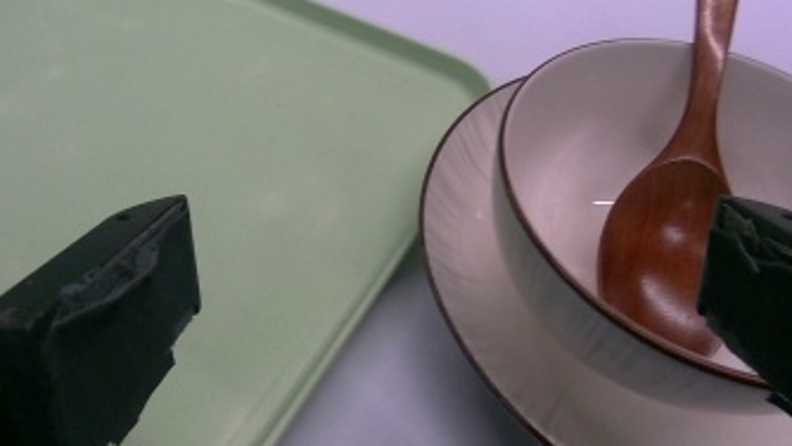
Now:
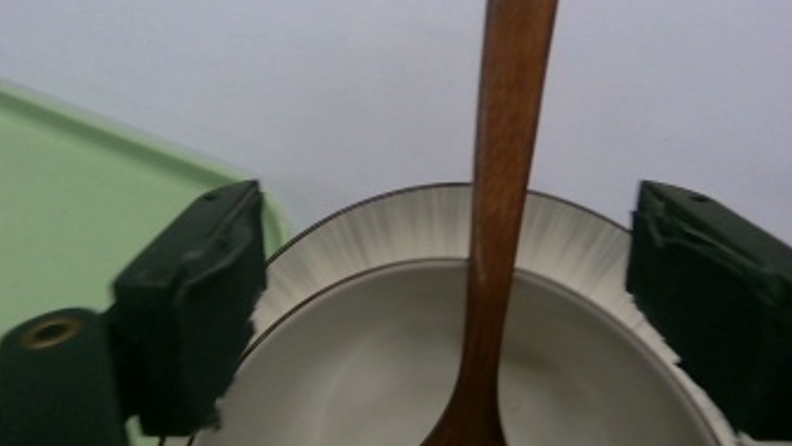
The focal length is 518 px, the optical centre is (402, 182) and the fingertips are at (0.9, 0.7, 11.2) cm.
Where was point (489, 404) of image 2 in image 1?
[710, 128]
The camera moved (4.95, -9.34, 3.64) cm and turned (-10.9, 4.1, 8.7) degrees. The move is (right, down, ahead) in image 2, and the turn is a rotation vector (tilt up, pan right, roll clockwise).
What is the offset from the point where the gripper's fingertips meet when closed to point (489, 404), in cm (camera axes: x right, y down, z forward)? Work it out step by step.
Same point in image 1: (710, 128)
Lens distortion: small
Corrected for the turn = (710, 128) rotated by (10.9, -4.1, -8.7) degrees = (656, -15)
Parallax in y = -15 - 404 = -419 px
Pixels from centre = -15 - 182 = -197 px
Depth = (focal length * move down - pixels from centre * move ahead) / parallax = (518 * (-9.34) - (-197) * 3.64) / (-419) = (-4838.12 - (-717.08)) / (-419) = -4121.04 / (-419) = 9.8 cm
Right of the camera = (x - centre x) * depth / focal length = (489 - 402) * 9.8 / 518 = 1.6 cm
Down from the camera = (y - centre y) * depth / focal length = (404 - 182) * 9.8 / 518 = 4.2 cm
Offset = (right, down, depth) - fingertips = (1.6, 4.2, 9.8) - (0.9, 0.7, 11.2) = (0.7, 3.5, -1.4) cm
If I closed now, would that point be between the fingertips? no
